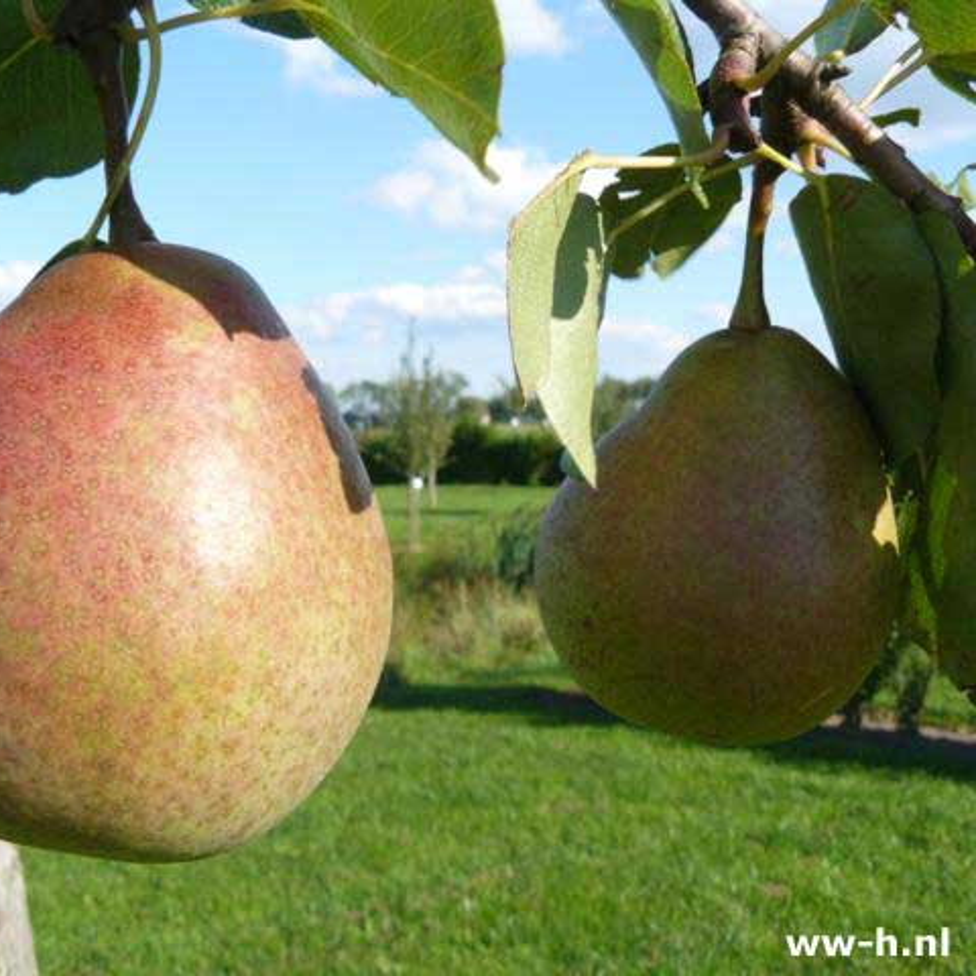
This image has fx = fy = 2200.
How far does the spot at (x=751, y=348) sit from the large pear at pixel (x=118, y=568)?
11.8 centimeters
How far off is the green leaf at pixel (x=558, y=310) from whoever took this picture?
37.6 centimeters
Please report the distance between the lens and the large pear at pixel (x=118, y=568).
37.3 centimeters
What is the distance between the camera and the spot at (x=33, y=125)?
38.9 centimeters
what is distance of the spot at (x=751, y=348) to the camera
39.0 centimeters
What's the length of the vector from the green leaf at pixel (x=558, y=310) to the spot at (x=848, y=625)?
7.6 centimeters
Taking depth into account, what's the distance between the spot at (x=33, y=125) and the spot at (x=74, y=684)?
9.9 centimeters
